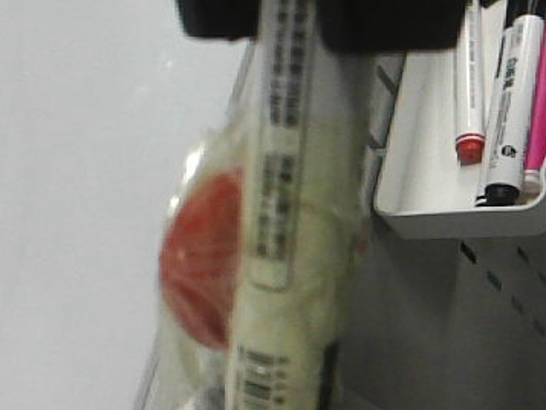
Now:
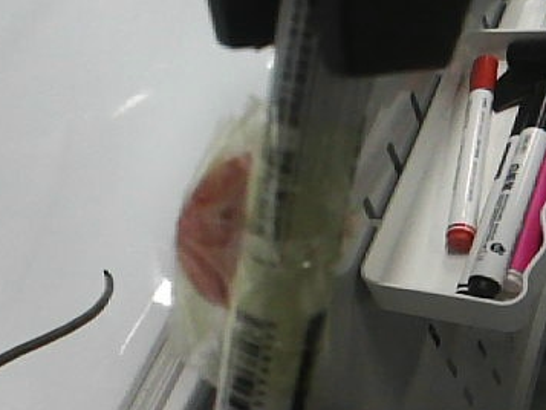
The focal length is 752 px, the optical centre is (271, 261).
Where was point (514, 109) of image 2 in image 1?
[503, 0]
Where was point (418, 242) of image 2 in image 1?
[428, 162]
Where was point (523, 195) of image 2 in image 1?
[527, 89]
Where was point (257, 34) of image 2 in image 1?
moved
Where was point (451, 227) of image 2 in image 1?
[459, 139]
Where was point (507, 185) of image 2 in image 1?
[508, 83]
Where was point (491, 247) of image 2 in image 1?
[502, 151]
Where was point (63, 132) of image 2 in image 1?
[19, 134]
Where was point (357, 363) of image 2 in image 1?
[389, 298]
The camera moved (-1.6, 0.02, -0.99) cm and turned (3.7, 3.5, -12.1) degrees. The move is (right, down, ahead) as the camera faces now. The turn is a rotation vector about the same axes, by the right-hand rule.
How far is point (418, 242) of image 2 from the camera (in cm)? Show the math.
In image 1: (428, 162)
Lens distortion: small
With the camera's turn undone = (428, 162) rotated by (-3.7, -3.5, 12.1) degrees = (392, 241)
Disparity in x = 392 − 418 = -26 px
Pixels from centre = 392 − 271 = 121 px
Depth = (focal length × move right − pixels from centre × move ahead) ÷ disparity = (752 × (-1.6) − 121 × (-0.99)) ÷ (-26) = (-1203.2 − (-119.79)) ÷ (-26) = -1083.41 ÷ (-26) = 41.7 cm
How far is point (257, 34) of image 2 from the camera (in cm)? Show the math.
In image 1: it moved, so can't triangulate
Depth by eye ≈ 10.4 cm
